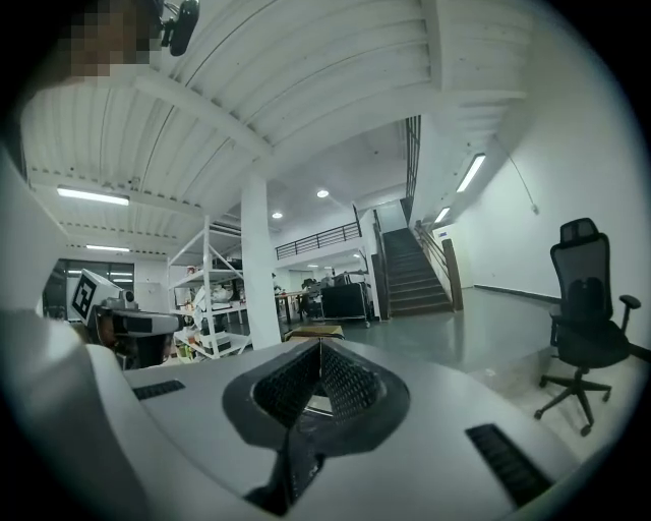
Straight-line distance, the surface at column 354, row 156 to the surface at column 273, row 185?
Answer:
~345 cm
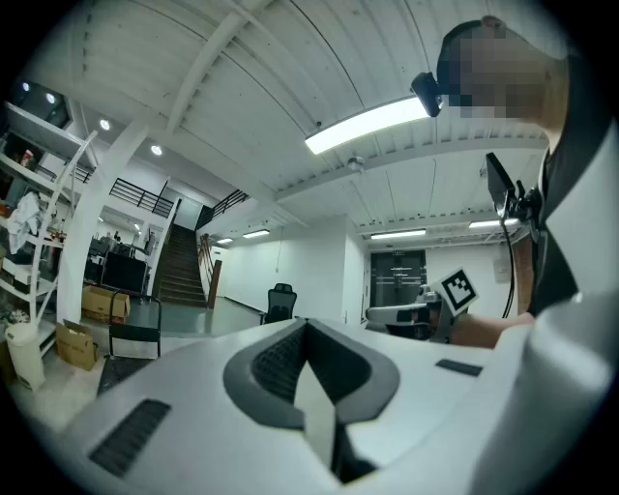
Straight-line distance, the surface at column 441, row 211 to the surface at column 328, row 249?
Answer:
~266 cm
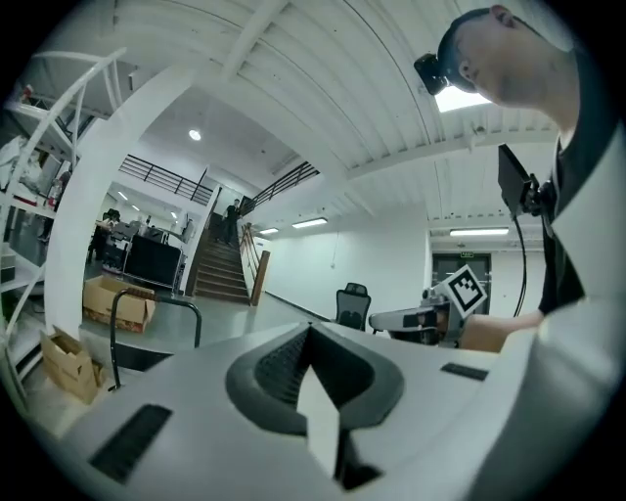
Straight-line distance, the surface at column 309, row 117 to the surface at column 338, row 222?
Answer:
~257 cm
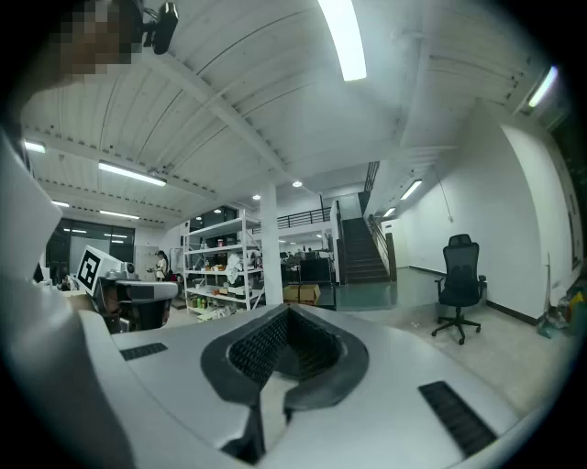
Straight-line distance, the surface at column 382, row 214 to the surface at column 211, row 148?
Answer:
~599 cm
